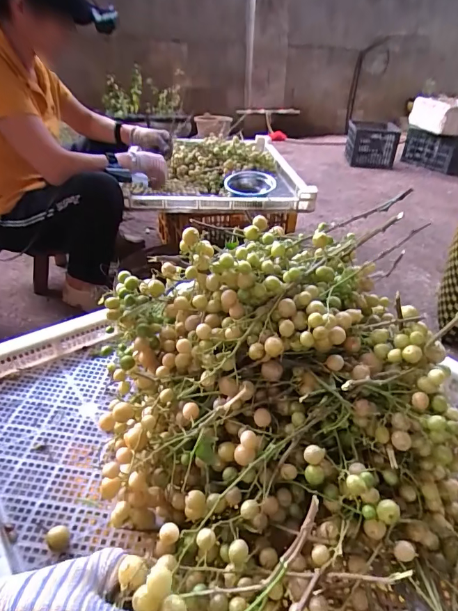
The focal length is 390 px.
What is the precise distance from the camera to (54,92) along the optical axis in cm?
127.5

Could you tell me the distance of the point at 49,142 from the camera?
1.061 meters

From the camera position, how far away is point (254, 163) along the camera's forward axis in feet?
4.610

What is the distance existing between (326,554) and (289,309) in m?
0.211

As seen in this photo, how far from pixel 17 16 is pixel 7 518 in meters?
1.310

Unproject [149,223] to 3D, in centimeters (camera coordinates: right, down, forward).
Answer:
(-42.3, -43.8, 209.4)

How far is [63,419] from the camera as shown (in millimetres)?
496

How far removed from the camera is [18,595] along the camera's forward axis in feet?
0.684

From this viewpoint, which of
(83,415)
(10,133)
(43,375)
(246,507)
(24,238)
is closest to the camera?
(246,507)

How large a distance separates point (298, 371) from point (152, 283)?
17.8cm

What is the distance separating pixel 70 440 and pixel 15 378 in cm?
14.0

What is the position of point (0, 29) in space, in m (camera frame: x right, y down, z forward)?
(-0.611, -0.737, 1.053)

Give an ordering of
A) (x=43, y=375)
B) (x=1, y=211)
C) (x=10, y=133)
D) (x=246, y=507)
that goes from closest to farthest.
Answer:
(x=246, y=507) → (x=43, y=375) → (x=10, y=133) → (x=1, y=211)

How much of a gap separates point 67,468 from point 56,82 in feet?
4.313

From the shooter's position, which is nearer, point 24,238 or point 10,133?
point 10,133

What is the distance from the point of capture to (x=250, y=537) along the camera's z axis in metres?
0.359

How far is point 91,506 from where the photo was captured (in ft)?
1.331

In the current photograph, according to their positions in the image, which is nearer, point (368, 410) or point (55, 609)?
point (55, 609)

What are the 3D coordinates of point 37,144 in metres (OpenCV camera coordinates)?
(-0.518, -0.437, 1.070)

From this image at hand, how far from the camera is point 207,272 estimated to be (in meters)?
0.429

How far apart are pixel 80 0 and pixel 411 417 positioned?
49.35 inches

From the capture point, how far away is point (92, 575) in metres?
0.231

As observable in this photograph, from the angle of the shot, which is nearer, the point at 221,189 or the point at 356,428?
the point at 356,428
